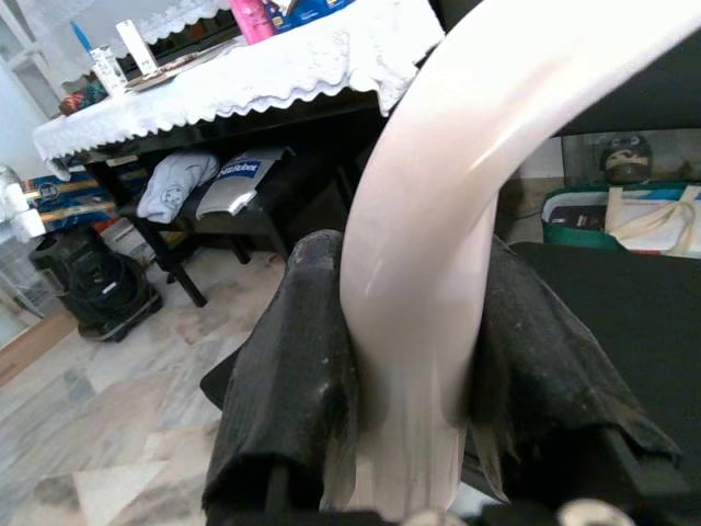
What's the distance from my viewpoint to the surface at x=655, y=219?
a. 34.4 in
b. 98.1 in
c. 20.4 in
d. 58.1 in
a.
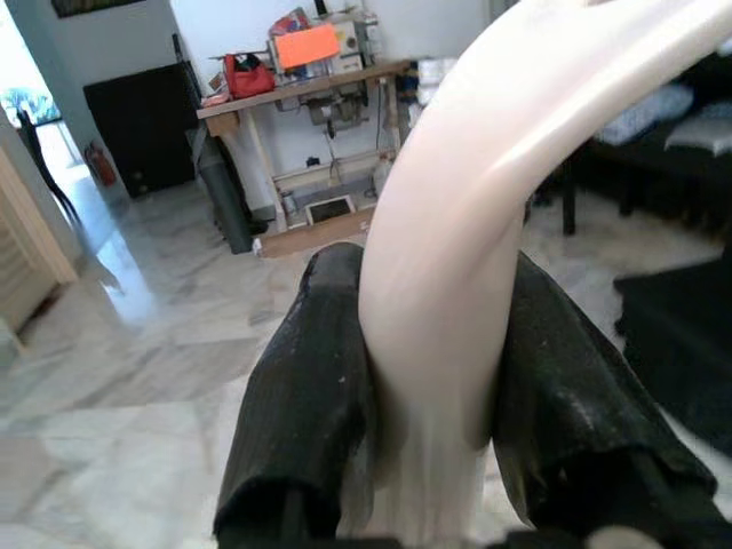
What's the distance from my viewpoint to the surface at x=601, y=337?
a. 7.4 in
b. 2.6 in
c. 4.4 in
b.
